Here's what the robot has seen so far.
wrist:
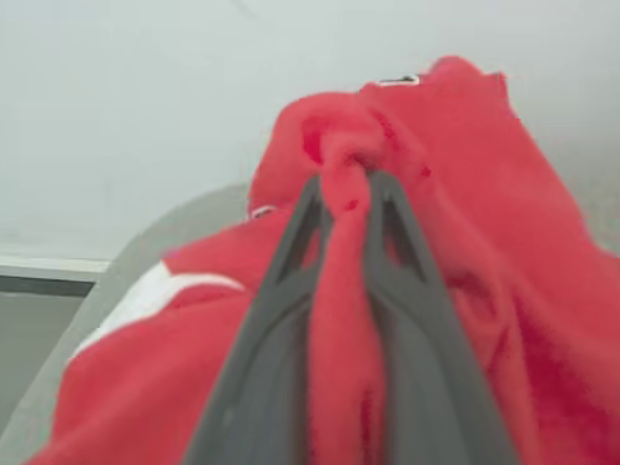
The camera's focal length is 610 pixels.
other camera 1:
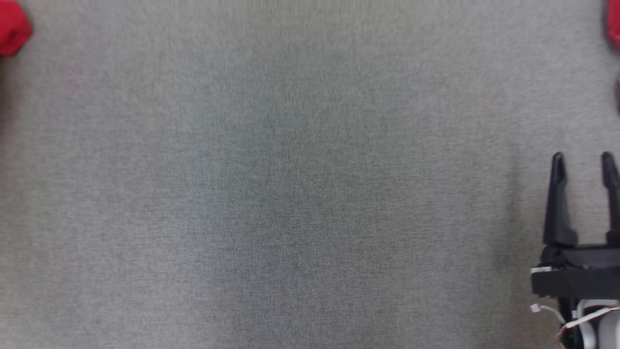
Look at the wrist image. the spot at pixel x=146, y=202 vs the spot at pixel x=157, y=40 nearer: the spot at pixel x=157, y=40
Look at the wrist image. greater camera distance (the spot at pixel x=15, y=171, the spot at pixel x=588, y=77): the spot at pixel x=15, y=171
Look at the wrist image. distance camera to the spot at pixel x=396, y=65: 36.8 centimetres
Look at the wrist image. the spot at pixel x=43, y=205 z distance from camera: 56.2 centimetres
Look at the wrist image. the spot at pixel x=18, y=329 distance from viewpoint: 75.5 centimetres
